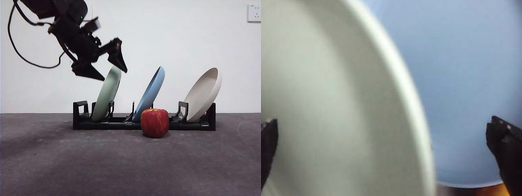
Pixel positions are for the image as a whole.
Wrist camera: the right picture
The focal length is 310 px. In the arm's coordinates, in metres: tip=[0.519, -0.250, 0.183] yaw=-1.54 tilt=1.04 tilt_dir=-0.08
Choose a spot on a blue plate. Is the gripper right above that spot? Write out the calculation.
Blue plate: pixel (488, 37)
Spot straight below the gripper: (372, 157)
Gap right in the picture ≈ 0.086 m
Gap up in the picture ≈ 0.100 m
Picture right, in the arm's axes = (cos(yaw), sin(yaw)) = (cos(-1.54), sin(-1.54)) = (0.031, -1.000)
Picture up, in the arm's axes = (-sin(yaw), cos(yaw)) = (1.000, 0.031)
Move = gap right · picture right + gap up · picture up = 0.086 · (0.031, -1.000) + 0.100 · (1.000, 0.031) = (0.103, -0.083) m
Goal = tip + move = (0.519, -0.250) + (0.103, -0.083) = (0.622, -0.333) m
Length of the move = √(0.103² + (-0.083)²) = 0.132 m
Lined up (within 0.02 m)? 0.132 ≥ 0.02, so no
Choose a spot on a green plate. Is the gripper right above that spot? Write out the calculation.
Green plate: pixel (304, 85)
Spot straight below the gripper: (372, 157)
Gap right in the picture ≈ -0.041 m
Gap up in the picture ≈ 0.047 m
Picture right, in the arm's axes = (cos(yaw), sin(yaw)) = (cos(-1.54), sin(-1.54)) = (0.031, -1.000)
Picture up, in the arm's axes = (-sin(yaw), cos(yaw)) = (1.000, 0.031)
Move = gap right · picture right + gap up · picture up = -0.041 · (0.031, -1.000) + 0.047 · (1.000, 0.031) = (0.046, 0.042) m
Goal = tip + move = (0.519, -0.250) + (0.046, 0.042) = (0.565, -0.208) m
Length of the move = √(0.046² + 0.042²) = 0.062 m
Lined up (within 0.02 m)? 0.062 ≥ 0.02, so no
